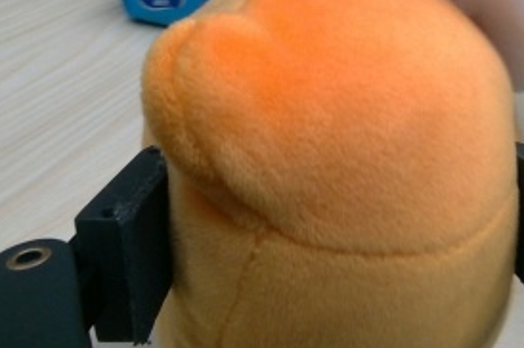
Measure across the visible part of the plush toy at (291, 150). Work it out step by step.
Physical span ≈ 6.1 cm
Edges: (163, 150), (513, 150)
Span in the image = 513 - 163 = 350 px
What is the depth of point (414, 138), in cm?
6.3
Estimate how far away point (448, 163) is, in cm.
6.5
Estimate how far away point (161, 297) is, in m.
0.076
